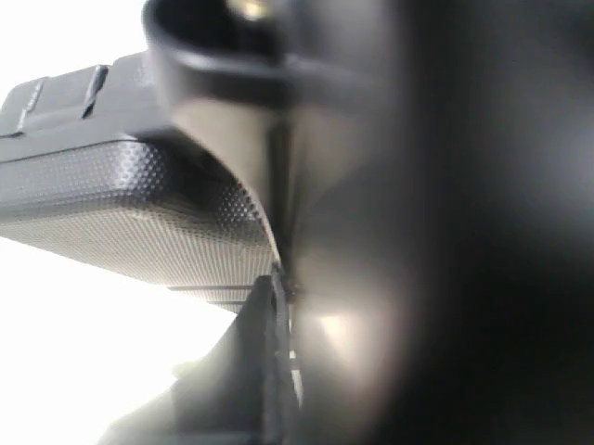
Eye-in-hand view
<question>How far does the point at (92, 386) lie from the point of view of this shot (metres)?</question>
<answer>0.344 metres</answer>
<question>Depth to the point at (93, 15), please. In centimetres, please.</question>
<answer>38.9 centimetres</answer>
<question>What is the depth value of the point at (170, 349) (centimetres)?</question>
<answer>33.8 centimetres</answer>
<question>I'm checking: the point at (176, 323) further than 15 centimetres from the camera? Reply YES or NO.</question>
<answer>YES</answer>
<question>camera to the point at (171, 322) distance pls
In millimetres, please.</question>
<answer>352 millimetres</answer>
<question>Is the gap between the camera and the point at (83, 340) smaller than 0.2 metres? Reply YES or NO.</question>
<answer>NO</answer>
